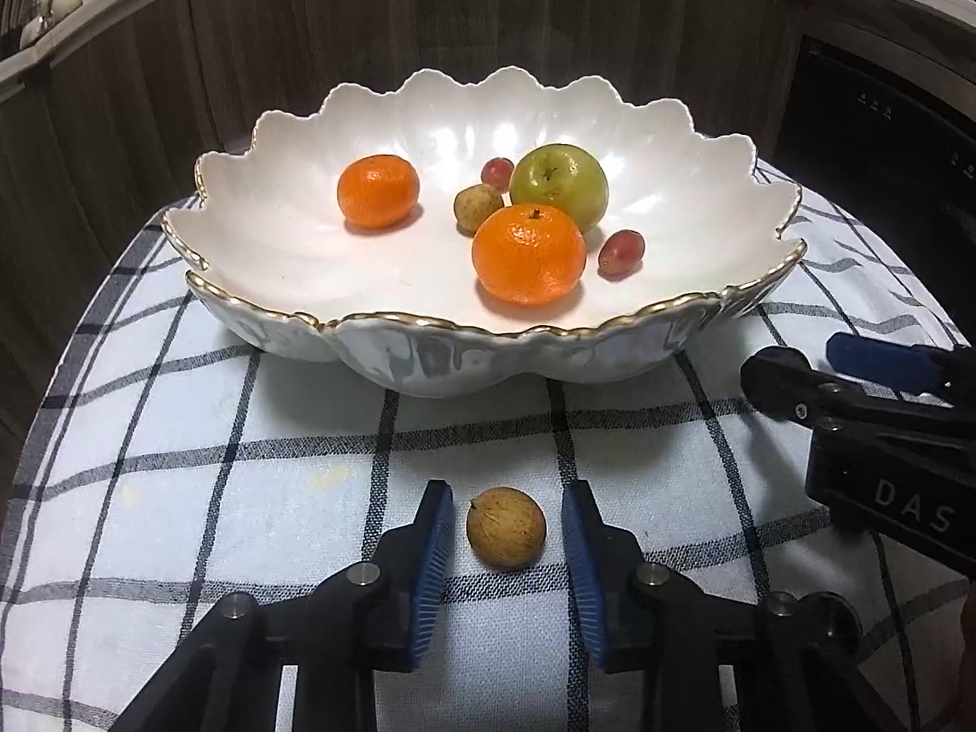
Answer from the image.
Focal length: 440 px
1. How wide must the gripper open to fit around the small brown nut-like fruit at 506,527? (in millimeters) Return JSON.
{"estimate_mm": 22}
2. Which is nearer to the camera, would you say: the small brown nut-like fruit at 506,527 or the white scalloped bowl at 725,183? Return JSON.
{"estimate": "small brown nut-like fruit"}
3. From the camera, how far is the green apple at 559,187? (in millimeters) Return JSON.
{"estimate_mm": 180}
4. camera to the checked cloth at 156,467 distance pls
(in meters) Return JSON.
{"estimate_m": 0.13}
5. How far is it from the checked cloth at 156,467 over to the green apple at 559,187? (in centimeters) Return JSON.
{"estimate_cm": 21}
